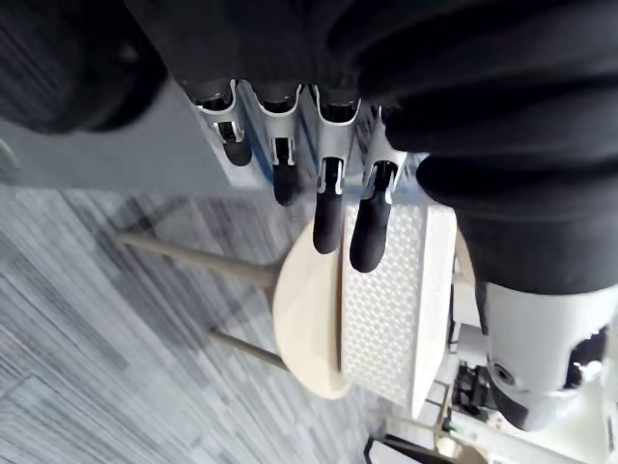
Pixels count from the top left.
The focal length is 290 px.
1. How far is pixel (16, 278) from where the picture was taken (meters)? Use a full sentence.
Relative to the camera, pixel (16, 278) sits at a depth of 0.494 m.
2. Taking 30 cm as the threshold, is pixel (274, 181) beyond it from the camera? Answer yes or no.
No.
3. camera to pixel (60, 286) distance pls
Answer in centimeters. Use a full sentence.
The range from the camera to pixel (60, 286) is 54.6 cm.
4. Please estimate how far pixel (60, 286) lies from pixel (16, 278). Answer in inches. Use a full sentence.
The estimated distance from pixel (16, 278) to pixel (60, 286) is 2.5 in.
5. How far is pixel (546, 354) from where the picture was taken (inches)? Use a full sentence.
The camera is separated from pixel (546, 354) by 2.9 in.
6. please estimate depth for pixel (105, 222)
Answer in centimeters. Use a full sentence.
Pixel (105, 222) lies at roughly 59.7 cm from the camera.
